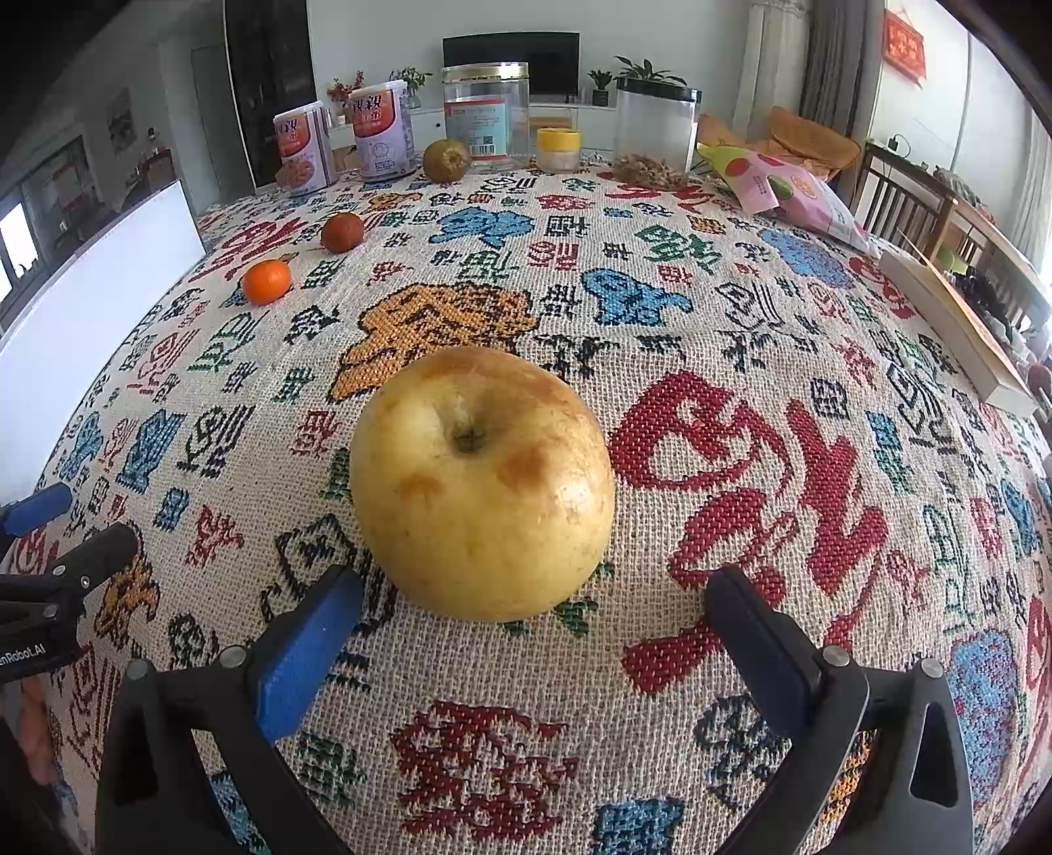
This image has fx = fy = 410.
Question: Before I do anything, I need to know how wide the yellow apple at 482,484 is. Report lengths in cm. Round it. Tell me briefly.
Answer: Probably around 6 cm.

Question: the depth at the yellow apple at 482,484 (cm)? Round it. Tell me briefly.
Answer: Looks like 7 cm.

